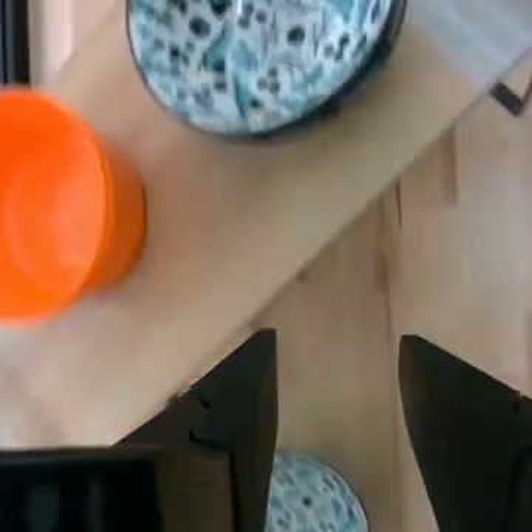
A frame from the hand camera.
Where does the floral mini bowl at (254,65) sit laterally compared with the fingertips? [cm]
3.1 left
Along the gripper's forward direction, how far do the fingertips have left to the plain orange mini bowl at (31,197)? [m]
0.177
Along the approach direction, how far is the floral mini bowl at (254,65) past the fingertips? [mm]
137
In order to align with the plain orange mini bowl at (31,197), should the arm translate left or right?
left
